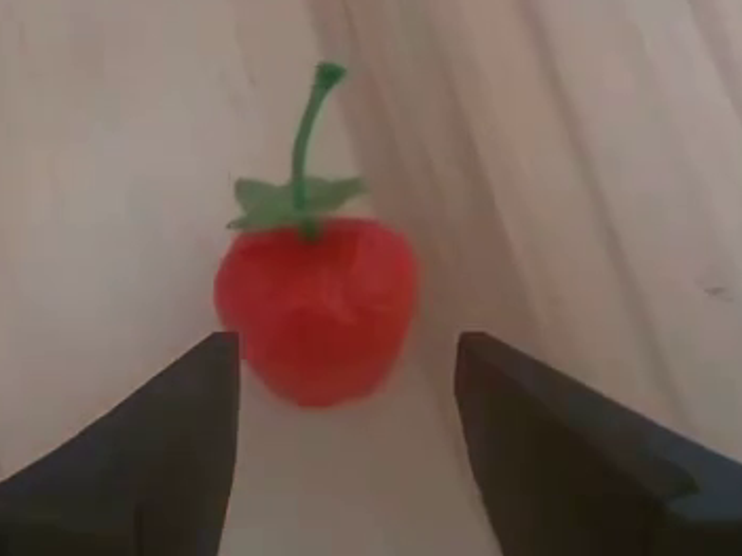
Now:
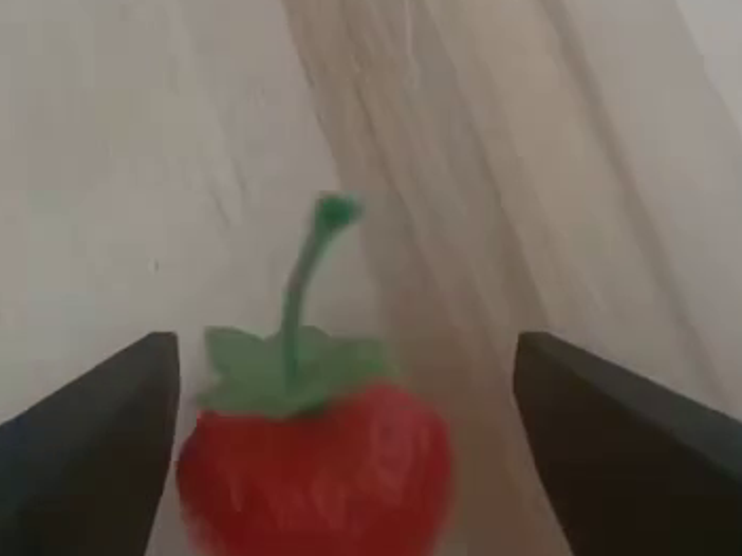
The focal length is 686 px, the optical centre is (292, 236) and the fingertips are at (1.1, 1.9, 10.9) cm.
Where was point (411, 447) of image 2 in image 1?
[387, 265]
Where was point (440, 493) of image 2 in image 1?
[409, 300]
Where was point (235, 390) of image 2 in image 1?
[257, 217]
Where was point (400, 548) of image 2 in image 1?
[380, 339]
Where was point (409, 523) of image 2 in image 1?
[386, 320]
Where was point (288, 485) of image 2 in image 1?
[298, 285]
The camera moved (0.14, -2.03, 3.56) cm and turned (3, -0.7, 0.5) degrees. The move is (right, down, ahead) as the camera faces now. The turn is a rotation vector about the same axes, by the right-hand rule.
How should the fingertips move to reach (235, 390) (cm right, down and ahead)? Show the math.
Match in image 1: (257, 217)
Lens distortion: small
With the camera's turn undone = (257, 217) rotated by (-3, 0.7, -0.5) degrees = (265, 253)
Parallax in y = 253 − 390 = -137 px
Pixels from centre = 253 − 236 = 17 px
Depth = (focal length × move down − pixels from centre × move ahead) ÷ parallax = (686 × (-2.03) − 17 × 3.56) ÷ (-137) = (-1392.58 − 60.52) ÷ (-137) = -1453.1 ÷ (-137) = 10.6 cm
Right of the camera = (x − centre x) × depth ÷ focal length = (235 − 292) × 10.6 ÷ 686 = -0.9 cm
Down from the camera = (y − centre y) × depth ÷ focal length = (390 − 236) × 10.6 ÷ 686 = 2.4 cm
Offset = (right, down, depth) − fingertips = (-0.9, 2.4, 10.6) − (1.1, 1.9, 10.9) = (-2.0, 0.5, -0.3) cm
Between the fingers? yes
